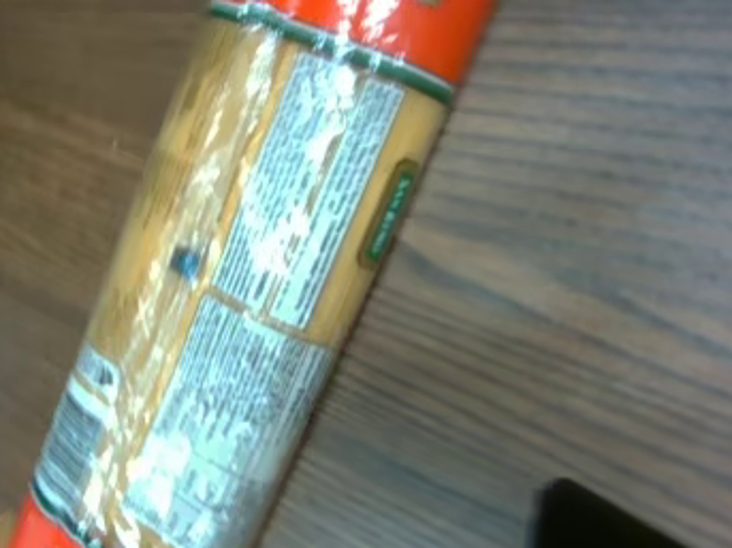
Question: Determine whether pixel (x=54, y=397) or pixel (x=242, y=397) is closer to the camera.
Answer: pixel (x=242, y=397)

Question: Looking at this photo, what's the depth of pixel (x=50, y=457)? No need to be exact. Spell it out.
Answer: two hundred thirty-three millimetres

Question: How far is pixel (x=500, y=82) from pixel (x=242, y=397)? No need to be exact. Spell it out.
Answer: one hundred twenty-two millimetres

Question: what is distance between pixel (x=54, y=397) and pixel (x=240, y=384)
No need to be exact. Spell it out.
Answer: one hundred five millimetres

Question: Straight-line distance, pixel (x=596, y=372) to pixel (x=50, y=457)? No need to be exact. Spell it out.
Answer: one hundred eighty-one millimetres

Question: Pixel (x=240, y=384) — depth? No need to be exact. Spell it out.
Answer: two hundred seven millimetres

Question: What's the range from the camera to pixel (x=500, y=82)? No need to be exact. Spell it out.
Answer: two hundred sixteen millimetres

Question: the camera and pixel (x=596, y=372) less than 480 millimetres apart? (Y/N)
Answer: Y

